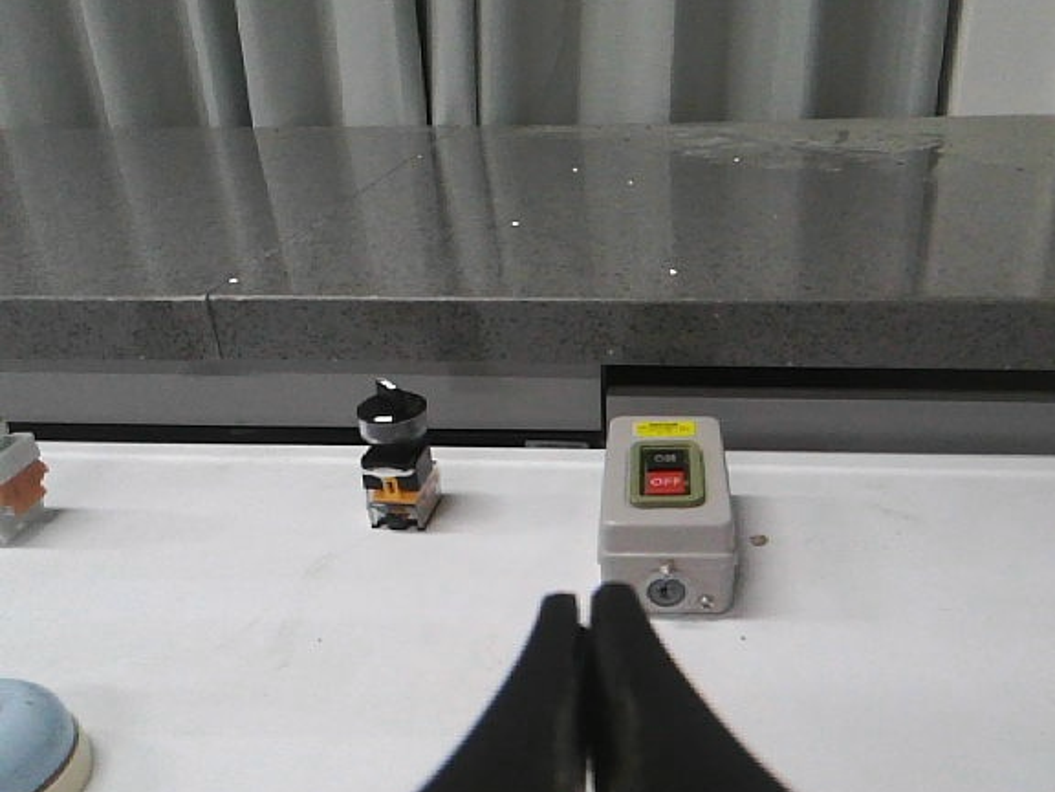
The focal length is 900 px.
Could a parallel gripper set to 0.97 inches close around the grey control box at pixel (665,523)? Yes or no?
no
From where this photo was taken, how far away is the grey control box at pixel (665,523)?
The distance from the camera to the grey control box at pixel (665,523) is 38 centimeters.
